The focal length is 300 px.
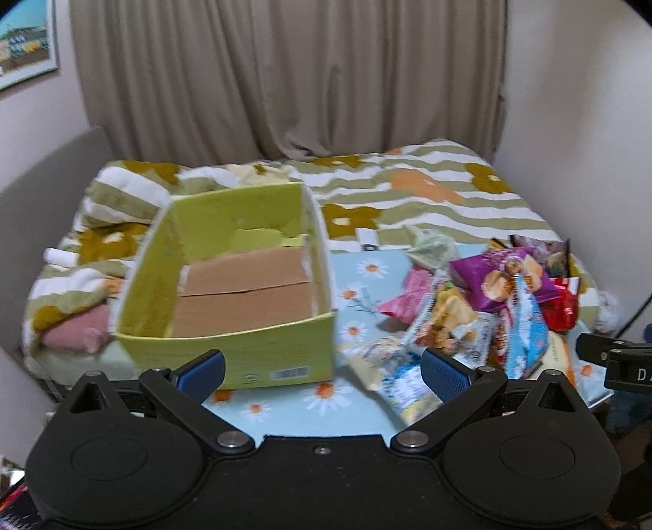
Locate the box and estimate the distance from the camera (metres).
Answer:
(228,285), 0.487 metres

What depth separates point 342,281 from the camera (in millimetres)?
500

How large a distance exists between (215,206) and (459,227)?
2.366 feet

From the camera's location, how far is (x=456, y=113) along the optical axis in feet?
4.381

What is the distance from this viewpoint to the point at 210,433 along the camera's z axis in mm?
62

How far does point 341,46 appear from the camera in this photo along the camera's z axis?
1.040m

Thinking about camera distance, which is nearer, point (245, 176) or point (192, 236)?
point (192, 236)

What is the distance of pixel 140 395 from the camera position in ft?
0.276

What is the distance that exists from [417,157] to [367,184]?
34.3 centimetres

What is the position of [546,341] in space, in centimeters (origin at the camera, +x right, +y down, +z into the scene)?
(25.2, 6.7, 27.1)

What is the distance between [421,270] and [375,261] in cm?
10.7

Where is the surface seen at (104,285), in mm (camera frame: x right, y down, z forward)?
(-582, 9, 657)

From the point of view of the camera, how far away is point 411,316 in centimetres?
37.7

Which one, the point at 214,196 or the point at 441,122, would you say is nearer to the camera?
the point at 214,196

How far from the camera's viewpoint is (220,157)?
1467mm

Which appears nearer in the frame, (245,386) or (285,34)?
(245,386)

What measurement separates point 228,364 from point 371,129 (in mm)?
1416

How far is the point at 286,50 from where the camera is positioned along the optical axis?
3.413 feet
